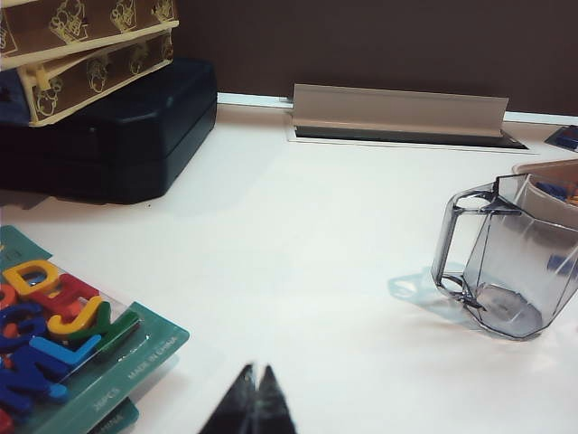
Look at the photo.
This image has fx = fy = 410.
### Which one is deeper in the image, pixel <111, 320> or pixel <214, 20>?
Pixel <214, 20>.

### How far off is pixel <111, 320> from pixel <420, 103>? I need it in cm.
60.4 centimetres.

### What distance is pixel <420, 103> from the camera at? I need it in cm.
69.0 centimetres.

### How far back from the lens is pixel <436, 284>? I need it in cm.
31.1 centimetres.

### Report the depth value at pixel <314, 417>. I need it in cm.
24.0 centimetres.

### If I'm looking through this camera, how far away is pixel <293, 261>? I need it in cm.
36.0 centimetres.

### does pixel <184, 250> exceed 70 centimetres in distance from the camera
No.

